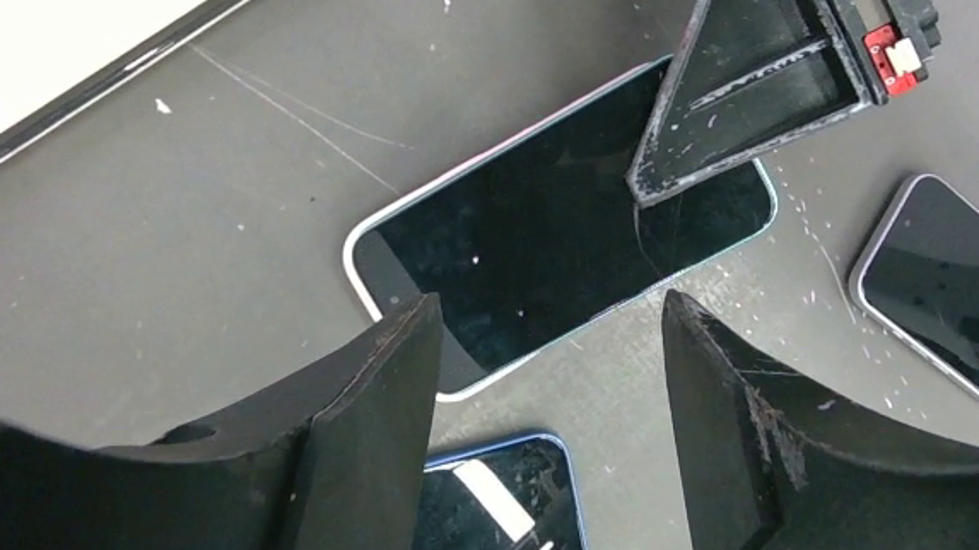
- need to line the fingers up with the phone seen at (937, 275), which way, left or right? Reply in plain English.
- Right, judging by the image.
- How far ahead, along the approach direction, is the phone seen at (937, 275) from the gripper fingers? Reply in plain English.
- 9.8 cm or so.
